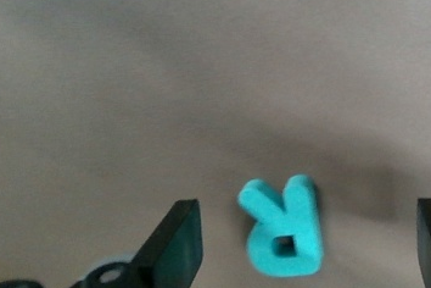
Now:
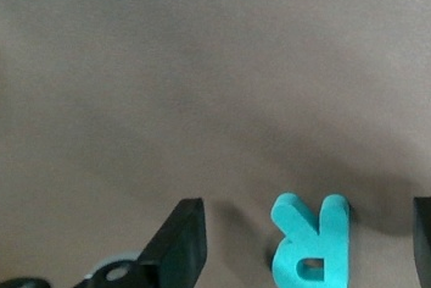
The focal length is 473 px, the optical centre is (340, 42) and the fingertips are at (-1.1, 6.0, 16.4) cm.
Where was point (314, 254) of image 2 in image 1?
[284, 232]
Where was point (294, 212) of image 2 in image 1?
[260, 196]
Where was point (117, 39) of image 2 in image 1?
[77, 58]
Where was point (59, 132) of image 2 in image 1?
[37, 151]
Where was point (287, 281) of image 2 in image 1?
[262, 260]
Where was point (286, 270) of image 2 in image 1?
[260, 250]
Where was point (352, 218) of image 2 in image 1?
[318, 195]
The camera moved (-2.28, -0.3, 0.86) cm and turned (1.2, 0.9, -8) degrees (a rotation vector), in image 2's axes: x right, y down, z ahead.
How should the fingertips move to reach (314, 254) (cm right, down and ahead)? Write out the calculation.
Same point in image 1: (284, 232)
Lens distortion: small
Corrected for the turn = (284, 232) rotated by (-1.2, -0.9, 8) degrees = (249, 234)
Disparity in x = 249 − 314 = -65 px
Pixels from centre = 249 − 340 = -91 px
Depth = (focal length × move right − pixels from centre × move ahead) / disparity = (473 × (-2.28) − (-91) × 0.86) / (-65) = (-1078.44 − (-78.26)) / (-65) = -1000.18 / (-65) = 15.4 cm
Right of the camera = (x − centre x) × depth / focal length = (314 − 340) × 15.4 / 473 = -0.8 cm
Down from the camera = (y − centre y) × depth / focal length = (254 − 42) × 15.4 / 473 = 6.9 cm
Offset = (right, down, depth) − fingertips = (-0.8, 6.9, 15.4) − (-1.1, 6.0, 16.4) = (0.3, 0.9, -1.0) cm
Is that point where the fingertips would close? yes
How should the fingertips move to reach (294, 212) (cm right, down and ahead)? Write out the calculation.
Same point in image 1: (260, 196)
Lens distortion: small
Corrected for the turn = (260, 196) rotated by (-1.2, -0.9, 8) degrees = (230, 194)
Disparity in x = 230 − 294 = -64 px
Pixels from centre = 230 − 340 = -110 px
Depth = (focal length × move right − pixels from centre × move ahead) / disparity = (473 × (-2.28) − (-110) × 0.86) / (-64) = (-1078.44 − (-94.6)) / (-64) = -983.84 / (-64) = 15.4 cm
Right of the camera = (x − centre x) × depth / focal length = (294 − 340) × 15.4 / 473 = -1.5 cm
Down from the camera = (y − centre y) × depth / focal length = (212 − 42) × 15.4 / 473 = 5.5 cm
Offset = (right, down, depth) − fingertips = (-1.5, 5.5, 15.4) − (-1.1, 6.0, 16.4) = (-0.4, -0.5, -1.0) cm
Is that point where the fingertips would close? yes
